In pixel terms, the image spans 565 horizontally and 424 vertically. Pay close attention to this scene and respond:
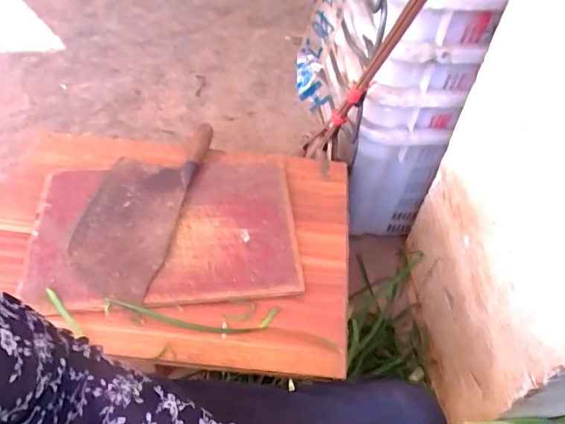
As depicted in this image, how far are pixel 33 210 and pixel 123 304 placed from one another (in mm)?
241

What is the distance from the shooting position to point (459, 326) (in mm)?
787

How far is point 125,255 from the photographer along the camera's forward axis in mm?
673

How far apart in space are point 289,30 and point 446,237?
6.425ft

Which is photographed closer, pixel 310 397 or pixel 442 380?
pixel 310 397

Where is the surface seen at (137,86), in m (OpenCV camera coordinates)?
(-0.488, -0.422, 1.582)

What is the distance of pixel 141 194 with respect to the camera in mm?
740

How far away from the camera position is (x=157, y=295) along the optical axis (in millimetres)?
632

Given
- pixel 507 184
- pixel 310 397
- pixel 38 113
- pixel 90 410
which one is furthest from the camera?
pixel 38 113

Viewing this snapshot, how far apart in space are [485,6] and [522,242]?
35.2 cm

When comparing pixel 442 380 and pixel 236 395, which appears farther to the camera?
pixel 442 380

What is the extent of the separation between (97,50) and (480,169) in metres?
1.435

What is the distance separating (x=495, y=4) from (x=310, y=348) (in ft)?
1.843

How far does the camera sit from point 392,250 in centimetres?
118.9

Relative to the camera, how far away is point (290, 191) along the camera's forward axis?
80.4cm

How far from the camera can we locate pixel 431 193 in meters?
0.893

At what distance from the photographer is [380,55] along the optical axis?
0.661m

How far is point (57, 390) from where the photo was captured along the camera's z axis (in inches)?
11.64

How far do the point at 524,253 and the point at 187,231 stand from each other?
473mm

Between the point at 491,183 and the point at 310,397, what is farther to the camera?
the point at 491,183

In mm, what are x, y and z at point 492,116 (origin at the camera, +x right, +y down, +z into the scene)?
(321, -147, 719)

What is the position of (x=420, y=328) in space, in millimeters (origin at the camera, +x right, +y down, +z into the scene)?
(272, 231, 927)

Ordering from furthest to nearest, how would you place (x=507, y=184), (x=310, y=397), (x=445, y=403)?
(x=445, y=403) > (x=507, y=184) > (x=310, y=397)
